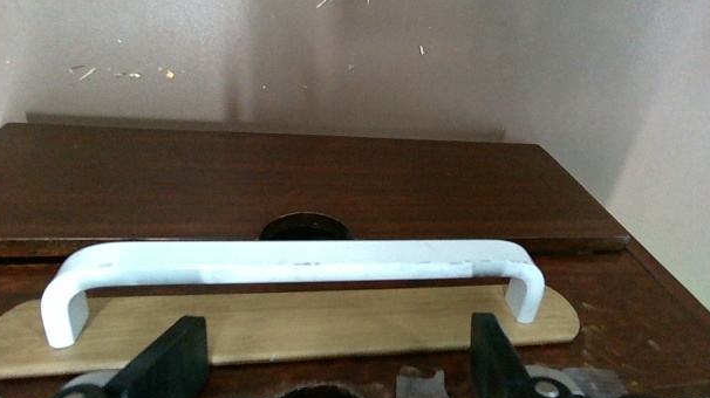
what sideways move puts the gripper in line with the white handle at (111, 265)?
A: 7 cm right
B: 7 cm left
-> B
